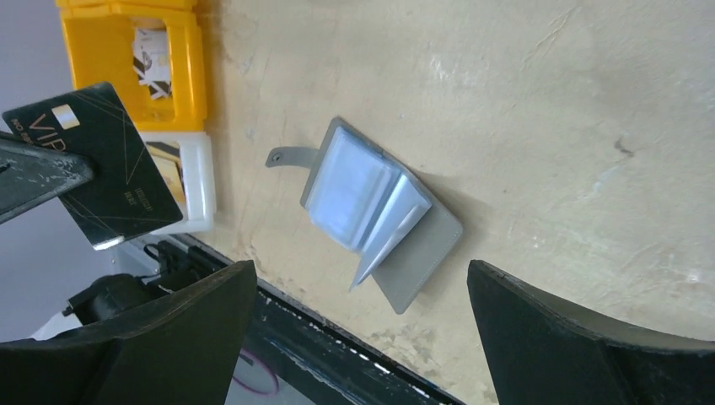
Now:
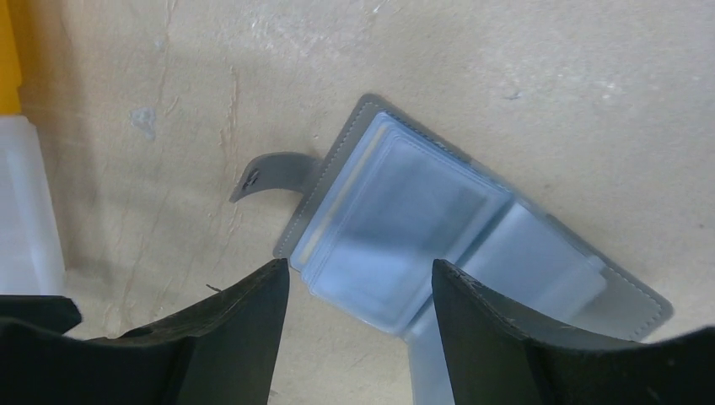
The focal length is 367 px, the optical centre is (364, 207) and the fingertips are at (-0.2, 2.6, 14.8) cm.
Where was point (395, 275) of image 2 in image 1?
[347, 214]
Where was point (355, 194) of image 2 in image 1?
[328, 169]
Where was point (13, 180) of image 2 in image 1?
[198, 162]
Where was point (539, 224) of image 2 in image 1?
[412, 186]
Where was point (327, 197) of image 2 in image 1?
[319, 171]
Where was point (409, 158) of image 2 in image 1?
[350, 150]
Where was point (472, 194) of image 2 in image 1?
[378, 169]
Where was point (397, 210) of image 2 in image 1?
[346, 178]
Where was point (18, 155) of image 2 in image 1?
[200, 151]
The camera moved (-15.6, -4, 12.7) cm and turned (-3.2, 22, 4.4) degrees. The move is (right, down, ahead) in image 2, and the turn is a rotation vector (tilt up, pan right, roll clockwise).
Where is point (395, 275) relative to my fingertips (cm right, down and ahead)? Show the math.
Same point in image 1: (347, 214)
Lens distortion: small
Corrected for the turn = (347, 214) rotated by (3.2, -22, -4.4) degrees = (195, 200)
Parallax in x = 195 - 395 = -200 px
Pixels from centre = 195 - 364 = -169 px
Depth = (focal length * move right - pixels from centre * move ahead) / parallax = (367 * (-15.6) - (-169) * 12.7) / (-200) = (-5725.2 - (-2146.3)) / (-200) = -3578.9 / (-200) = 17.9 cm
Right of the camera = (x - centre x) * depth / focal length = (395 - 364) * 17.9 / 367 = 1.5 cm
Down from the camera = (y - centre y) * depth / focal length = (275 - 207) * 17.9 / 367 = 3.3 cm
From the fingertips = (right, down, depth) - fingertips = (1.5, 3.3, 17.9) - (-0.2, 2.6, 14.8) = (1.7, 0.7, 3.1) cm
Between the fingers? no
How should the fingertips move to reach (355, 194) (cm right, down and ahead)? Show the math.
Same point in image 1: (328, 169)
Lens distortion: small
Corrected for the turn = (328, 169) rotated by (3.2, -22, -4.4) degrees = (167, 151)
Parallax in x = 167 - 355 = -188 px
Pixels from centre = 167 - 364 = -197 px
Depth = (focal length * move right - pixels from centre * move ahead) / parallax = (367 * (-15.6) - (-197) * 12.7) / (-188) = (-5725.2 - (-2501.9)) / (-188) = -3223.3 / (-188) = 17.1 cm
Right of the camera = (x - centre x) * depth / focal length = (355 - 364) * 17.1 / 367 = -0.4 cm
Down from the camera = (y - centre y) * depth / focal length = (194 - 207) * 17.1 / 367 = -0.6 cm
From the fingertips = (right, down, depth) - fingertips = (-0.4, -0.6, 17.1) - (-0.2, 2.6, 14.8) = (-0.2, -3.2, 2.3) cm
Between the fingers? no
